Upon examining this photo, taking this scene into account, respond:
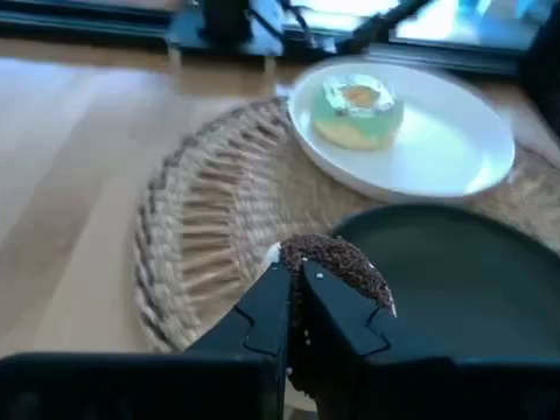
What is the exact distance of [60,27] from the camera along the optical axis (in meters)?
0.409

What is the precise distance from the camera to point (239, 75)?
0.403m

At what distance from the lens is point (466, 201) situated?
30.1cm

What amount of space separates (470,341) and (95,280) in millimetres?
229

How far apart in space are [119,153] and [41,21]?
235 mm

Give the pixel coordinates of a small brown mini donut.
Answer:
(334,267)

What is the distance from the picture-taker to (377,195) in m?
0.285

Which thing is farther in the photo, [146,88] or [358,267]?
[146,88]

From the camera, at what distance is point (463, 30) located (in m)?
0.500

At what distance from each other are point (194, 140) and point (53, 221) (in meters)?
0.127

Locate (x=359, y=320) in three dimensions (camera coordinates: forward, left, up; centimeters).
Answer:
(7.0, -1.5, -2.0)

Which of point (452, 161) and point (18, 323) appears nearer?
point (18, 323)

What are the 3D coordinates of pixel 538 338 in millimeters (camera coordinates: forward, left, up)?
(224, -150, -75)

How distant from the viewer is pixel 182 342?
210 millimetres

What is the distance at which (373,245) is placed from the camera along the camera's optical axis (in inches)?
9.92

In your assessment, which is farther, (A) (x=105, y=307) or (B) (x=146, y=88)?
(B) (x=146, y=88)

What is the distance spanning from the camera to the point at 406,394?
0.047 meters

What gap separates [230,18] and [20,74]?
0.225 m
